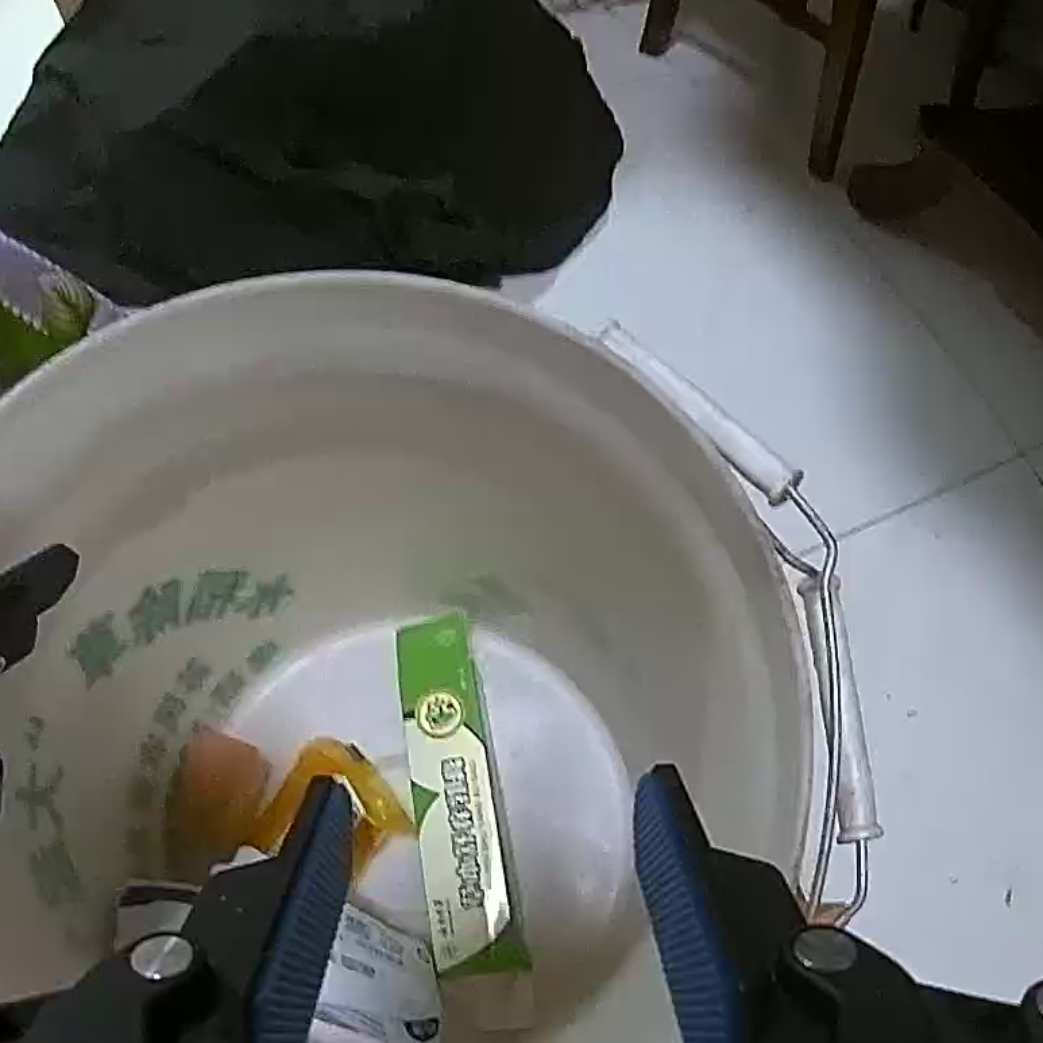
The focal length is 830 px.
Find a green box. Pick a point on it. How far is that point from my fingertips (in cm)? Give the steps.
Where the fingertips would meet: pixel (503, 826), depth ~ 12.9 cm
Green box: pixel (466, 787), depth ~ 33.5 cm
Ahead = object depth - fingertip depth = 33.5 - 12.9 = 20.6 cm
Right of the fingertips ~ -1.4 cm
Down from the fingertips ~ 4.1 cm
Straight-line distance = sqrt(ahead**2 + right**2 + down**2) = sqrt(20.6**2 + (-1.4)**2 + 4.1**2) = 21.1 cm
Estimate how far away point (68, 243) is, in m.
0.933
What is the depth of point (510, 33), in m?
0.883
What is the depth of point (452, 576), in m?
0.343
